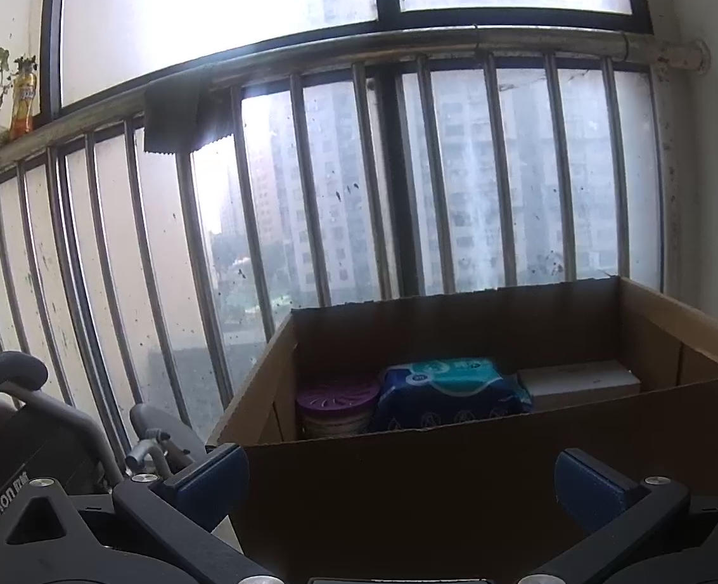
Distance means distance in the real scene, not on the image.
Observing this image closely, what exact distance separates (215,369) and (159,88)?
0.633m

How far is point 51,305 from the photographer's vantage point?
1077mm

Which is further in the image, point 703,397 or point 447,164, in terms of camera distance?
point 447,164

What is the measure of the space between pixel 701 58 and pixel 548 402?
0.900 meters

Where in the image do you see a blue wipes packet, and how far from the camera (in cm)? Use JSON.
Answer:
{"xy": [452, 394], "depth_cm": 35.9}

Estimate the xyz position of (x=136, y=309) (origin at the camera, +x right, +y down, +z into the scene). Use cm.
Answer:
(-53.2, 3.2, 104.3)

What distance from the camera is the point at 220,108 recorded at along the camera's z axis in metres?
0.898

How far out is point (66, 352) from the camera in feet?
3.628

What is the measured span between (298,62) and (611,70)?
2.065 ft

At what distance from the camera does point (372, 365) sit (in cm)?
42.8

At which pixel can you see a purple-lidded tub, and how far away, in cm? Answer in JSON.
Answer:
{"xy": [338, 405], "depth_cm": 37.3}

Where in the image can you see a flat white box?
(582, 383)

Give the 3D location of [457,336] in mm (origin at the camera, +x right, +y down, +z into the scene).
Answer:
(89, 40, 423)

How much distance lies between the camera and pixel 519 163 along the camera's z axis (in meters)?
0.900

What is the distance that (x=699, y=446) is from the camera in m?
0.191

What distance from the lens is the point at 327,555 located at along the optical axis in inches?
8.05

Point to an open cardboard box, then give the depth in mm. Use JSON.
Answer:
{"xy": [502, 479], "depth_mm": 194}

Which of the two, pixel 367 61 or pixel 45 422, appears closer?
pixel 45 422

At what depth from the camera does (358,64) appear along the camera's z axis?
86.2 centimetres

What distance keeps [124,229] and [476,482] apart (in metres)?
1.031
